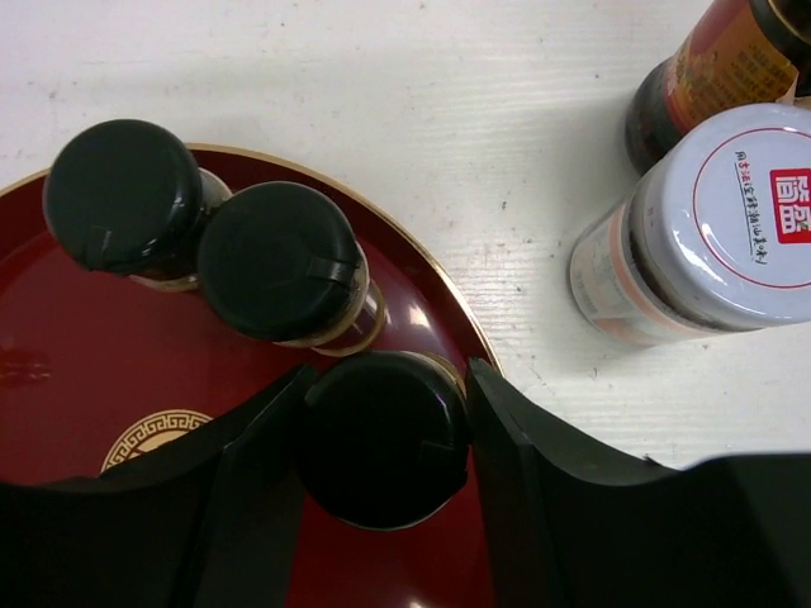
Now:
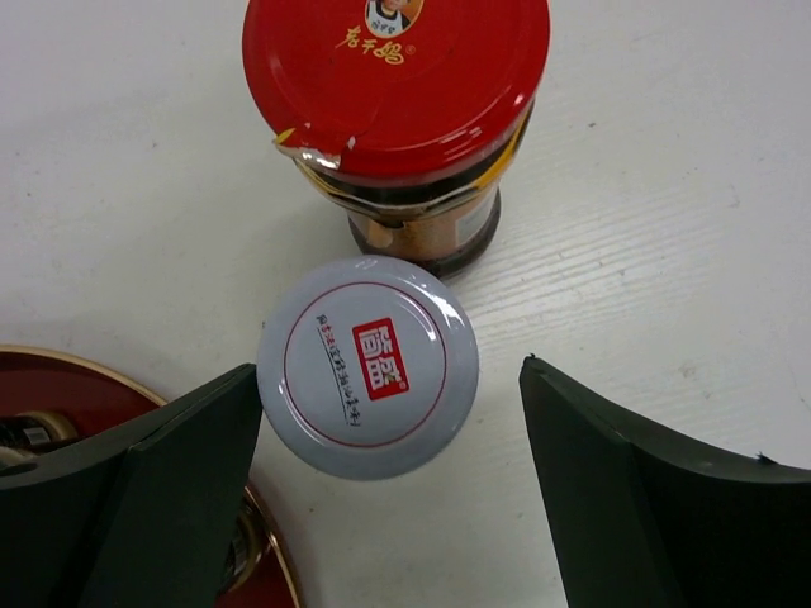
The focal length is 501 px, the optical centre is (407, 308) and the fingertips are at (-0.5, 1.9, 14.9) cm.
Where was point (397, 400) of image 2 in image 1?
[805, 249]
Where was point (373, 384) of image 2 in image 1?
[783, 228]
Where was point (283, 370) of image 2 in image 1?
[692, 195]
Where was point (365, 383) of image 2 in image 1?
[776, 225]
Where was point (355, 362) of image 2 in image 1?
[768, 204]
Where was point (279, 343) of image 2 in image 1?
[691, 169]
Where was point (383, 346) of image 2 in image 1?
[800, 195]
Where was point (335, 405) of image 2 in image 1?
[741, 240]
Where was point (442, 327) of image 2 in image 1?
out of view
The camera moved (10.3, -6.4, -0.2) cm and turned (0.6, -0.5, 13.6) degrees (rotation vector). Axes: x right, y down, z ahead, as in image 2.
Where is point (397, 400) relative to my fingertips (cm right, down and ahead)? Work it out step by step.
In image 1: (805, 249)
Lens distortion: small
Without the rotation = (805, 249) rotated by (-0.6, 0.5, -13.6) degrees = (787, 161)
Shift in x = 787 - 397 = 390 px
Pixels from centre = 787 - 407 = 380 px
Depth = (focal length × move right - pixels from centre × move ahead) / shift = (501 × 10.3 - 380 × (-0.2)) / 390 = (5160.3 - (-76)) / 390 = 5236.3 / 390 = 13.4 cm
Right of the camera = (x - centre x) × depth / focal length = (397 - 407) × 13.4 / 501 = -0.3 cm
Down from the camera = (y - centre y) × depth / focal length = (400 - 308) × 13.4 / 501 = 2.5 cm
From the fingertips = (right, down, depth) - fingertips = (-0.3, 2.5, 13.4) - (-0.5, 1.9, 14.9) = (0.2, 0.6, -1.5) cm
Would the fingertips close on that exact spot? yes
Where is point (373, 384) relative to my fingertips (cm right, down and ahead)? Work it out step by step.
In image 1: (783, 228)
Lens distortion: small
Without the rotation = (783, 228) rotated by (-0.6, 0.5, -13.6) degrees = (760, 146)
Shift in x = 760 - 373 = 387 px
Pixels from centre = 760 - 407 = 353 px
Depth = (focal length × move right - pixels from centre × move ahead) / shift = (501 × 10.3 - 353 × (-0.2)) / 387 = (5160.3 - (-70.6)) / 387 = 5230.9 / 387 = 13.5 cm
Right of the camera = (x - centre x) × depth / focal length = (373 - 407) × 13.5 / 501 = -0.9 cm
Down from the camera = (y - centre y) × depth / focal length = (384 - 308) × 13.5 / 501 = 2.0 cm
From the fingertips = (right, down, depth) - fingertips = (-0.9, 2.0, 13.5) - (-0.5, 1.9, 14.9) = (-0.4, 0.1, -1.4) cm
Would the fingertips close on that exact spot? maybe
